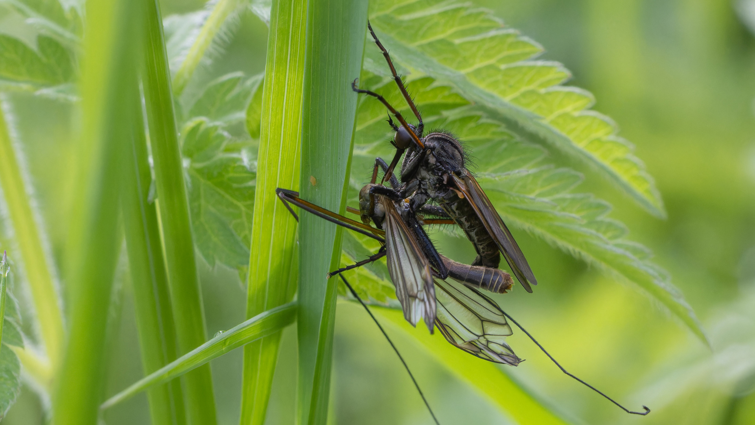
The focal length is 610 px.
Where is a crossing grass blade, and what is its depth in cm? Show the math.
Position in the image: (214, 349)
Edge pixels: (100, 407), (295, 307)
Span in the image = √((295 − 100)² + (407 − 307)²) = 219 px
Actual span ≈ 1.5 cm
Distance from the camera = focal length × actual span / span in the image = 610 × 1.5 / 219 = 4.2 cm
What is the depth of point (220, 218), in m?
0.054
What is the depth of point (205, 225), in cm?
5.4
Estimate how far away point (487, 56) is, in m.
0.059
